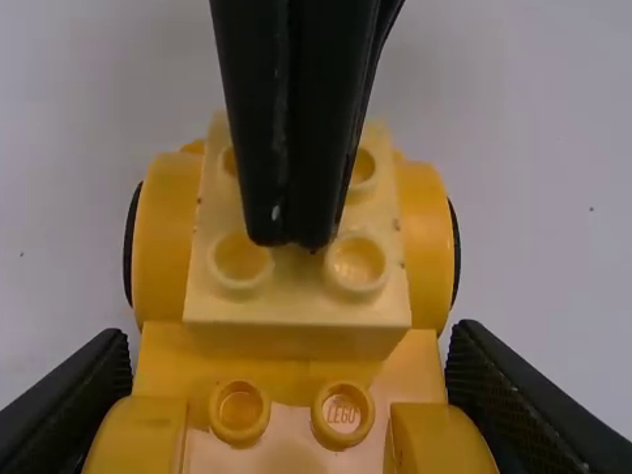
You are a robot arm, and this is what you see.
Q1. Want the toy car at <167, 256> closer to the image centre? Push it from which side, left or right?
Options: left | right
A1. left

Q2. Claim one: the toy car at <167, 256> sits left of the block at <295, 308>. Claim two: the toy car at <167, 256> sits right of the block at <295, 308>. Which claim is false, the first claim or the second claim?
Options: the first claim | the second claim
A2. the second claim

